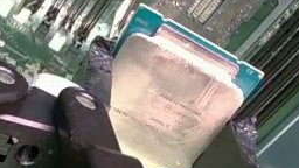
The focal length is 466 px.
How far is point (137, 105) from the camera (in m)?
0.14
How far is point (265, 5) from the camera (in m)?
0.26
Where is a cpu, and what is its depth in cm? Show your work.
Position in the image: (174, 104)
Endpoints: (113, 66), (219, 130)
Size in the image = √((219 − 113)² + (130 − 66)²) = 124 px
Real size ≈ 4.0 cm
Depth = focal length × real size / size in the image = 466 × 4.0 / 124 = 15.0 cm
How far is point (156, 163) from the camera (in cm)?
15.9
